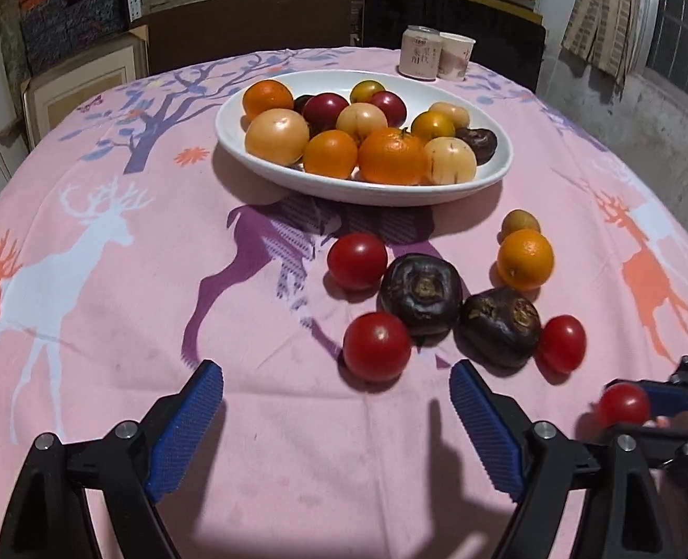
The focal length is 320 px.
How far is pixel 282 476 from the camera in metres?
0.11

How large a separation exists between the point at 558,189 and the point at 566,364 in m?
0.20

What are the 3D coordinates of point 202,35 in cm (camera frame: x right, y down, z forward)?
(-54.1, -95.1, 88.6)

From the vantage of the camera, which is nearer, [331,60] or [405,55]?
[405,55]

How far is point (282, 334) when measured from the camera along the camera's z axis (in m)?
0.15

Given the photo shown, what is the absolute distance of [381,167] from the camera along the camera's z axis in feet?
0.63

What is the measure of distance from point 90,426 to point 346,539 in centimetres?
12.5

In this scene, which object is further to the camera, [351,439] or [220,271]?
[220,271]

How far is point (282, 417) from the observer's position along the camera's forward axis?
0.12 metres

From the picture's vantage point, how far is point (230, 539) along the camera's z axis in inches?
3.47

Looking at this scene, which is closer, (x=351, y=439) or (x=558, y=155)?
(x=351, y=439)

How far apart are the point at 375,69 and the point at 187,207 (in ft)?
1.38

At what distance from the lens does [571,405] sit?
5.09 inches

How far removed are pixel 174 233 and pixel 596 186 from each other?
42.6 centimetres

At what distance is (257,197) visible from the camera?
0.689 ft

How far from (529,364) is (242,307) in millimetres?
153

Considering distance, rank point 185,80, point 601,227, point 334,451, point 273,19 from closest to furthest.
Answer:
point 334,451 → point 601,227 → point 185,80 → point 273,19

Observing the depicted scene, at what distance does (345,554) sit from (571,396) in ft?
0.45

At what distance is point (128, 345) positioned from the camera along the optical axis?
0.442 feet

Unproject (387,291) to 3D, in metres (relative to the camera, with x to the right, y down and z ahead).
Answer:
(0.021, 0.006, 0.151)

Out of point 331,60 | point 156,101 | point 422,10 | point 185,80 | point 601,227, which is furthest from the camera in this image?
point 422,10

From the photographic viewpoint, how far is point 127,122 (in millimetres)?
308

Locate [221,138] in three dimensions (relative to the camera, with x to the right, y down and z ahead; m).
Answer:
(-0.085, -0.099, 0.197)
